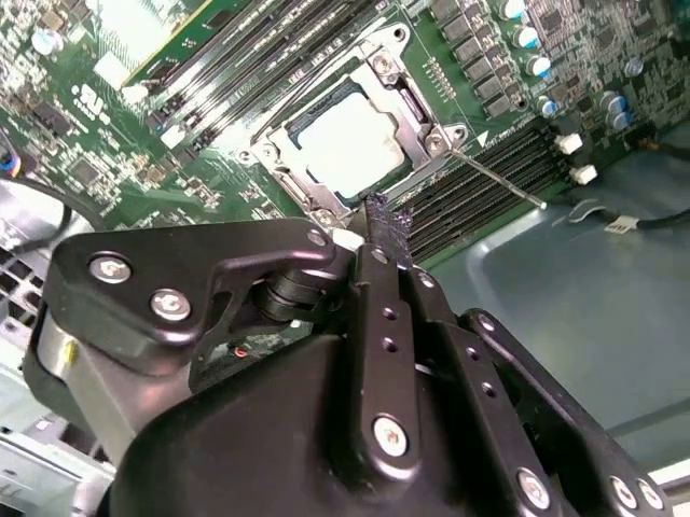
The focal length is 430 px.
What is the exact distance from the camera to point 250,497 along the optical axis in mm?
54

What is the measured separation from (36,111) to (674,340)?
290mm

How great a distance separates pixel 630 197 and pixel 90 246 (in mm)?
225

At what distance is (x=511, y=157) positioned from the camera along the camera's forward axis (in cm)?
22.0

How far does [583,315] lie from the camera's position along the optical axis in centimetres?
17.8

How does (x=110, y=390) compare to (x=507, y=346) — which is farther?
(x=507, y=346)

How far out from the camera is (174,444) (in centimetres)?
5.5

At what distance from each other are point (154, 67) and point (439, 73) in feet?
0.409

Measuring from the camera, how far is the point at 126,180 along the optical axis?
226mm

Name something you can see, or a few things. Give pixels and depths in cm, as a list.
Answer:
- thin metal locking lever (498, 179): 22.6 cm
- silvery cpu cover (431, 131): 20.9 cm

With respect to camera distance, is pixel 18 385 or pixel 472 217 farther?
pixel 472 217

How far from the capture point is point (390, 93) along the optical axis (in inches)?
7.75

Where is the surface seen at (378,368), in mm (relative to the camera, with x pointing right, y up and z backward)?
(6, -20, -75)

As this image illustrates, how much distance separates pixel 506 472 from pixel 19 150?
0.847ft

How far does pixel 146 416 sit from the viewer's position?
0.064m

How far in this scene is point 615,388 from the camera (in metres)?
0.150

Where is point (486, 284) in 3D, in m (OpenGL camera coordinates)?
(0.076, -0.015, -0.226)

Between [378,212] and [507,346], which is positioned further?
[378,212]
